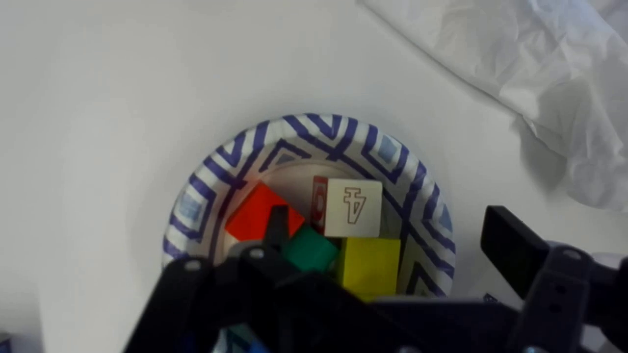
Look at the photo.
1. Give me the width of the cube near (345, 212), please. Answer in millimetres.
43 mm
